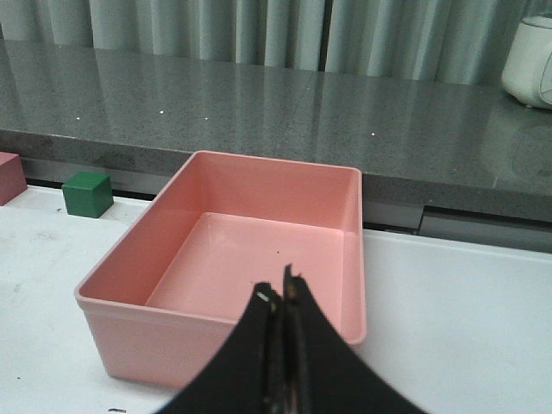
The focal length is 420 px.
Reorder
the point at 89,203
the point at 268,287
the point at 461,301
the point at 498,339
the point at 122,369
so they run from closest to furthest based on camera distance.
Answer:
the point at 268,287, the point at 122,369, the point at 498,339, the point at 461,301, the point at 89,203

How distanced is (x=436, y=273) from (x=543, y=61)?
22.53 inches

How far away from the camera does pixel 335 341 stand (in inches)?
3.23

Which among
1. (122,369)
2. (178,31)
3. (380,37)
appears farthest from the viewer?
(178,31)

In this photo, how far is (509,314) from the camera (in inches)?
19.64

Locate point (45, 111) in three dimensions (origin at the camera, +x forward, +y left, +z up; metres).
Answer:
(0.739, 0.393, 0.147)

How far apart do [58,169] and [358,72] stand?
80.1 cm

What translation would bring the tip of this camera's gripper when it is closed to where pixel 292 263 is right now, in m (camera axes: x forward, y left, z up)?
(0.437, -0.023, -0.055)

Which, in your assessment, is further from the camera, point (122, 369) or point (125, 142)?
point (125, 142)

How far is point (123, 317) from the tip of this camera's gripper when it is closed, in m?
0.269

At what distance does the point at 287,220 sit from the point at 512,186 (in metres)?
0.313

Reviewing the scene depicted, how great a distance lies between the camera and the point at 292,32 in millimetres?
1158

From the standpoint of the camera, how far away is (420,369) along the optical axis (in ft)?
1.396

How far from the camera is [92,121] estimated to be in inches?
28.09

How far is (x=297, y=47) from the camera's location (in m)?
1.156

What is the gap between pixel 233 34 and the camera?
119.0 cm

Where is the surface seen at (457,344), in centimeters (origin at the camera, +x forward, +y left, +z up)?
(45.5, -19.6, -15.7)

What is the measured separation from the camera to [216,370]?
74 mm

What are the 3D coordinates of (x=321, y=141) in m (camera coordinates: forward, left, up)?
(0.694, -0.079, 0.092)

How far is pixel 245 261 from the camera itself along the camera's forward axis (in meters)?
0.551

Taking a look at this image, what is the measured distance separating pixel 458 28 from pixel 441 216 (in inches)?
26.83

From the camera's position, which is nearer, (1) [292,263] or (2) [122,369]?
(2) [122,369]

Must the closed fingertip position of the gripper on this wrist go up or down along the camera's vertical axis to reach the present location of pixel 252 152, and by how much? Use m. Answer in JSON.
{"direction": "up", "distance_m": 0.100}

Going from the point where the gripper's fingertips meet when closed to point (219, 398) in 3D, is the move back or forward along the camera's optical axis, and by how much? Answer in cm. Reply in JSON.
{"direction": "back", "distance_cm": 5.1}

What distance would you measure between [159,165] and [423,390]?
1.500 feet

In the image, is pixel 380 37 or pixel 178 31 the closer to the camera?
pixel 380 37

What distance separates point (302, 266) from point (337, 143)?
0.776 feet
